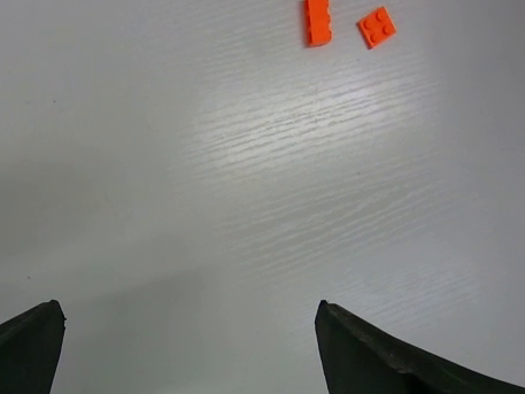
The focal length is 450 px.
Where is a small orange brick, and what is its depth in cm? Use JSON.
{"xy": [378, 26], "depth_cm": 24.2}
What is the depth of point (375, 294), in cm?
27.2
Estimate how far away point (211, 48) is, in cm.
23.4
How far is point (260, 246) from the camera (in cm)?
25.7
